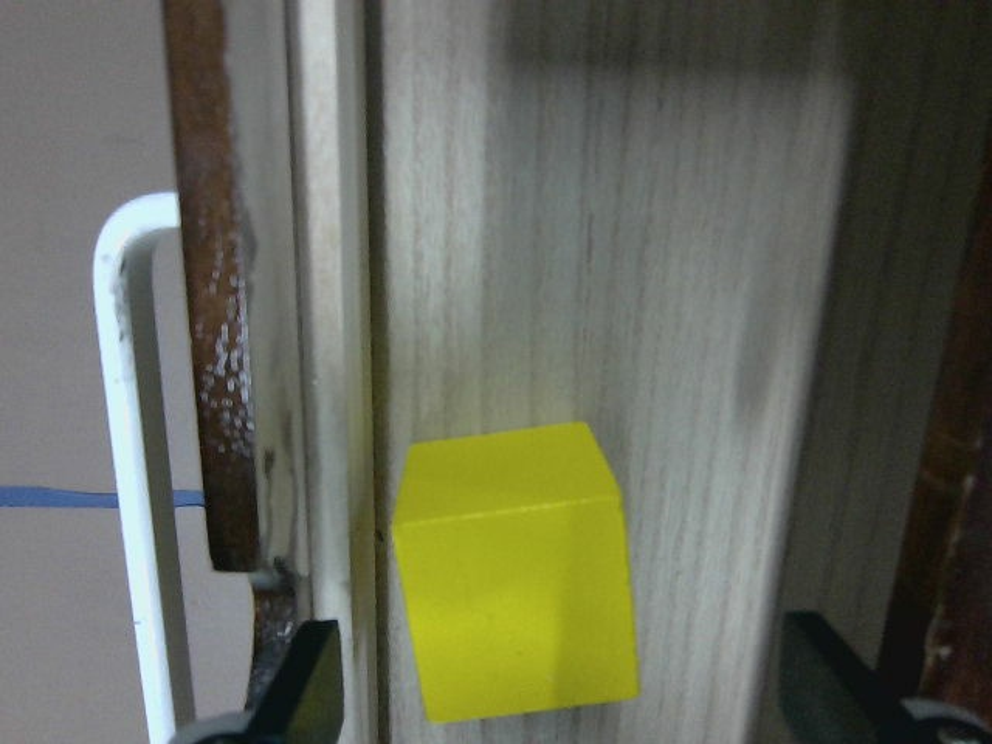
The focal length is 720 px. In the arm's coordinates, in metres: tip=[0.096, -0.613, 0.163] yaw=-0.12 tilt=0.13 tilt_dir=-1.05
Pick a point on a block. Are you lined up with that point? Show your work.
Block: at (507, 520)
Where the gripper would land: (555, 632)
Gap right in the picture ≈ -0.011 m
Gap up in the picture ≈ 0.029 m
Picture right, in the arm's axes = (cos(yaw), sin(yaw)) = (cos(-0.12), sin(-0.12)) = (0.993, -0.120)
Picture up, in the arm's axes = (-sin(yaw), cos(yaw)) = (0.120, 0.993)
Move = gap right × picture right + gap up × picture up = -0.011 × (0.993, -0.120) + 0.029 × (0.120, 0.993) = (-0.007, 0.030) m
Goal = tip + move = (0.096, -0.613) + (-0.007, 0.030) = (0.089, -0.583) m
Length of the move = √((-0.007)² + 0.030²) = 0.031 m
Lined up (within 0.02 m)? 0.031 ≥ 0.02, so no
